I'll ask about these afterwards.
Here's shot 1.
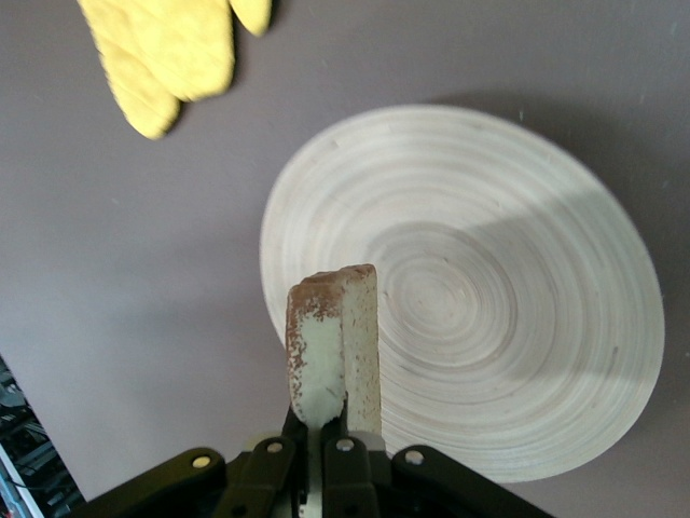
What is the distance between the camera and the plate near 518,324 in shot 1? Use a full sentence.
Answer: The scene depth at the plate near 518,324 in shot 1 is 0.307 meters.
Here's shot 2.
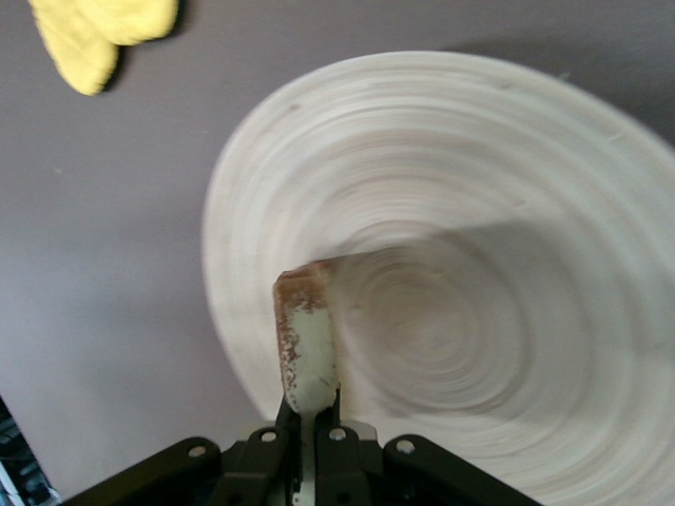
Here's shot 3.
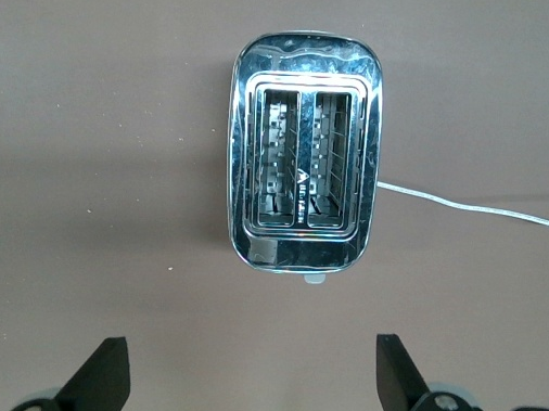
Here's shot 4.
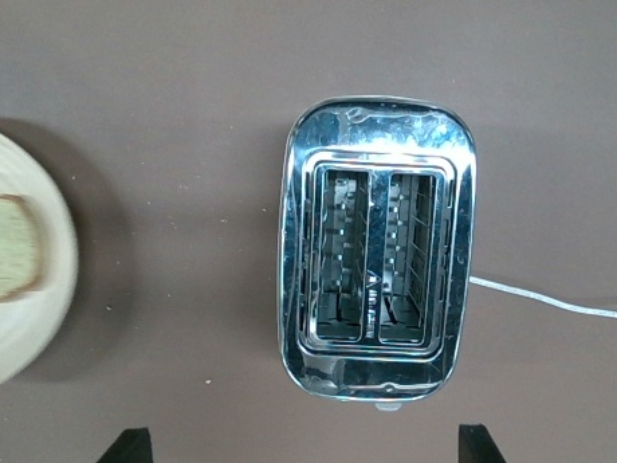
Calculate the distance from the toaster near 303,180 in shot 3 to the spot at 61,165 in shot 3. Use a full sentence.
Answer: In the real scene, the toaster near 303,180 in shot 3 and the spot at 61,165 in shot 3 are separated by 0.373 meters, point to point.
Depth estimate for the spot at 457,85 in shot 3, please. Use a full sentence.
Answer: From the lens, the spot at 457,85 in shot 3 is about 0.584 meters away.
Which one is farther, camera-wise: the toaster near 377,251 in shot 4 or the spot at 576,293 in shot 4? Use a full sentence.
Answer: Of the toaster near 377,251 in shot 4 and the spot at 576,293 in shot 4, the one farther from the camera is the spot at 576,293 in shot 4.
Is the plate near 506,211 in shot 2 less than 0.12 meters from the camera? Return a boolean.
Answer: false
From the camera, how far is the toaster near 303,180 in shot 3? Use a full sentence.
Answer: Looking through the camera, the toaster near 303,180 in shot 3 is about 0.439 meters away.
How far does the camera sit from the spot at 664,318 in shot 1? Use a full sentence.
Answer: As far as I can tell, the spot at 664,318 in shot 1 is 0.260 meters from the camera.
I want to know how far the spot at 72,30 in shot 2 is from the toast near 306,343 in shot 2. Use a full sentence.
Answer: The segment joining the spot at 72,30 in shot 2 and the toast near 306,343 in shot 2 has a length of 0.368 meters.
